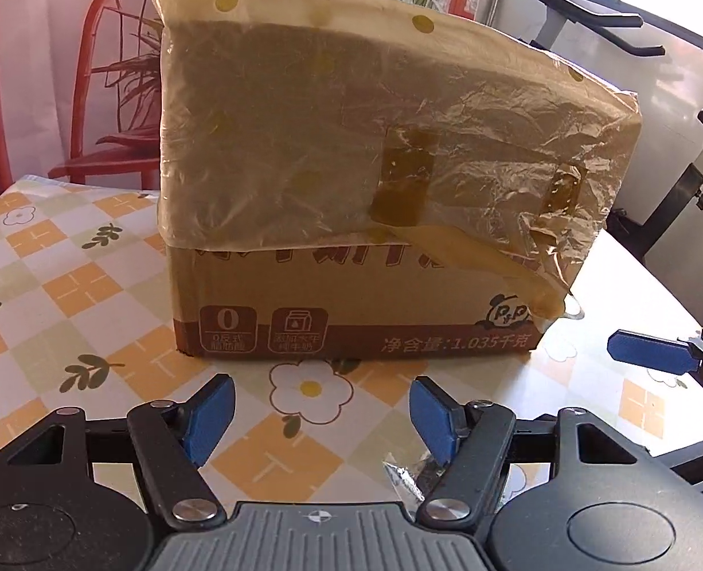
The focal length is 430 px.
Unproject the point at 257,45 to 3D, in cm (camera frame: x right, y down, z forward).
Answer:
(-3.9, -10.4, 16.1)

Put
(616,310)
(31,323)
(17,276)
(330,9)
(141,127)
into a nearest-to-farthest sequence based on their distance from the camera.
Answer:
(330,9), (31,323), (17,276), (616,310), (141,127)

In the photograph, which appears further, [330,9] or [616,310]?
[616,310]

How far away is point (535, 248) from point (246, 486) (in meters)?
0.227

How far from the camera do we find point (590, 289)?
45.7 centimetres

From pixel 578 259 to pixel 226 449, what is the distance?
0.888 feet

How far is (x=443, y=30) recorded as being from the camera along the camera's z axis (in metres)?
0.168

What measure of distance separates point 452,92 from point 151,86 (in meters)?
0.552

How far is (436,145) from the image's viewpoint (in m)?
0.207

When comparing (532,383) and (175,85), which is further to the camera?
(532,383)

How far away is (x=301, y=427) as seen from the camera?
0.827ft

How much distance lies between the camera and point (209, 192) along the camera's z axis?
20.0cm

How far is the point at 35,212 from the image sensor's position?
371 mm

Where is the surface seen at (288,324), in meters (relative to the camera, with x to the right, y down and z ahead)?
(-0.039, 0.024, 0.266)

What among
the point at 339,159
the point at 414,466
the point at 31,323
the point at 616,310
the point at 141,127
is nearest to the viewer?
the point at 339,159

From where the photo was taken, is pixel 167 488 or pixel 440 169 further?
pixel 440 169

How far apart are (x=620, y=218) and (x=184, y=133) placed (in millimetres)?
1151

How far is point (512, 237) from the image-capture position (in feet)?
0.836

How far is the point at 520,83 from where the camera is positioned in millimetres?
187

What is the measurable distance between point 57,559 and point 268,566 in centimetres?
3.1

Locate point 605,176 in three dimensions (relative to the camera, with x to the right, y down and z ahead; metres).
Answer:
(0.170, -0.071, 0.242)

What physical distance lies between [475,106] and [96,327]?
288mm

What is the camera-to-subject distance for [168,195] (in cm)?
19.8
